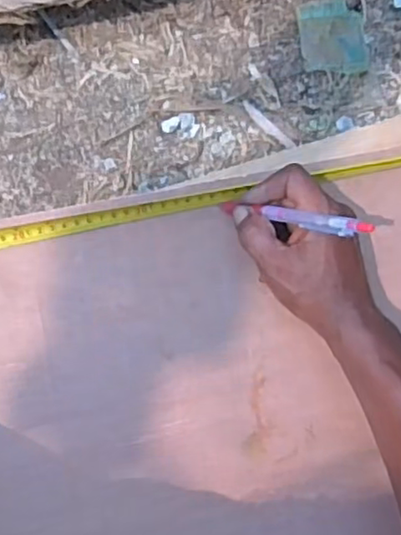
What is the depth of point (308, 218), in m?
0.450
